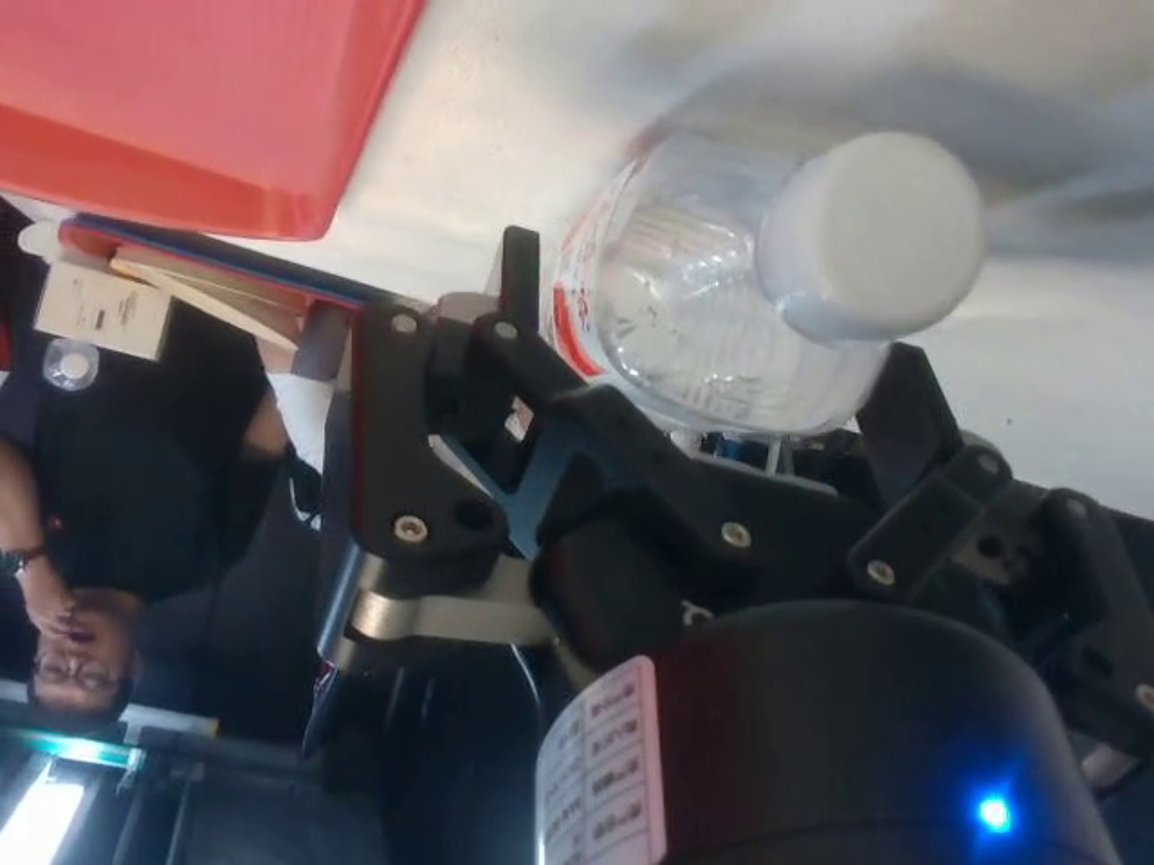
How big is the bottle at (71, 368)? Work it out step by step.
Actual size ≈ 6.6 cm
Edges: (71, 339), (71, 391)
Size in the image = 391 - 339 = 52 px
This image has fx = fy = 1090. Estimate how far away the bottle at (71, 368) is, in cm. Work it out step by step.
Depth = focal length · actual size / size in the image = 1090 · 6.6 / 52 = 138.3 cm
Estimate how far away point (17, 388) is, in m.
1.58
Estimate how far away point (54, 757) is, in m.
3.60
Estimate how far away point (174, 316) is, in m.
1.42
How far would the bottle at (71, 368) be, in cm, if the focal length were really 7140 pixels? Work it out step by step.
Depth = focal length · actual size / size in the image = 7140 · 6.6 / 52 = 906.2 cm
